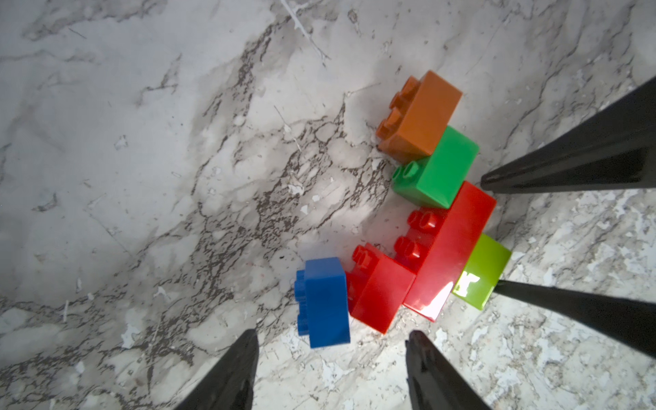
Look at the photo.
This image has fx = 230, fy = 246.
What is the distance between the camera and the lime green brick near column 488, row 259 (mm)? 120 millimeters.
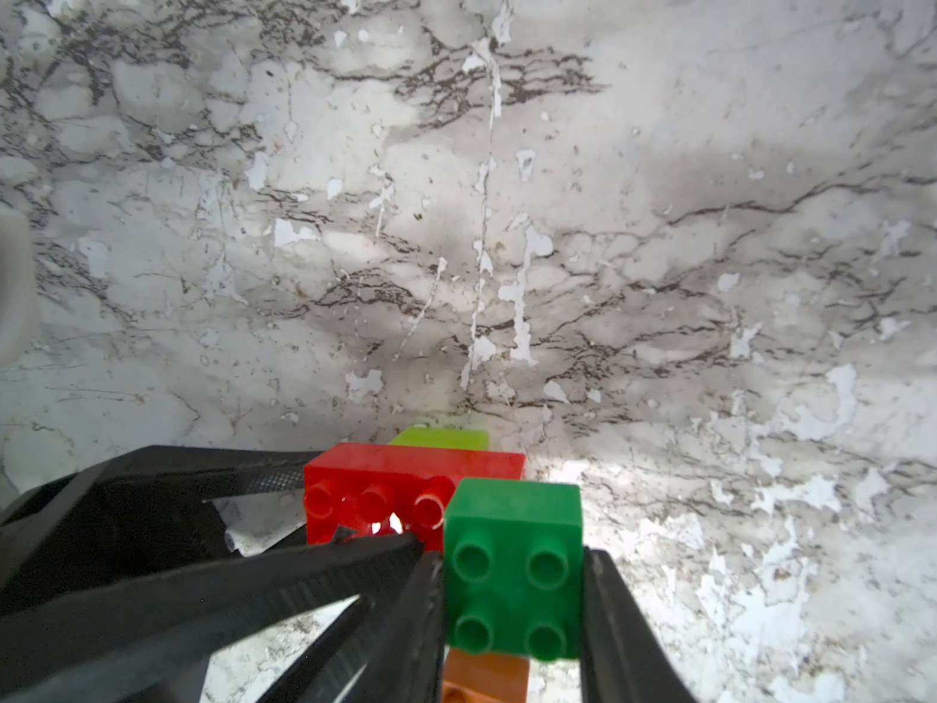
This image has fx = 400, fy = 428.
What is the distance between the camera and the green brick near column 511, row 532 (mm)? 85 millimeters.
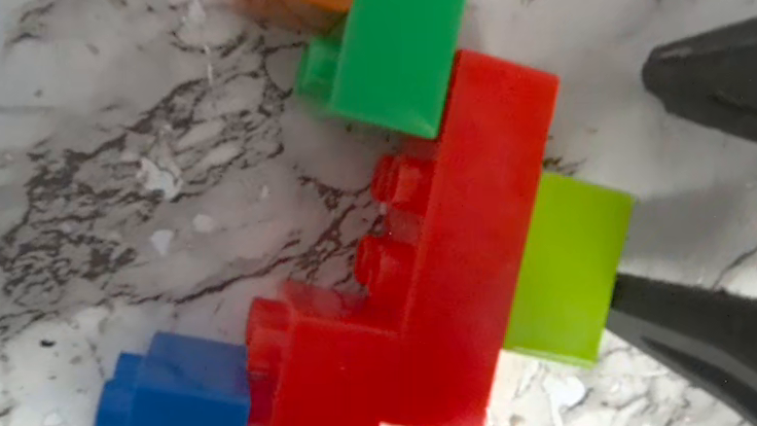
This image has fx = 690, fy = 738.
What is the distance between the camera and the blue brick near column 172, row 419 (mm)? 112 millimeters.
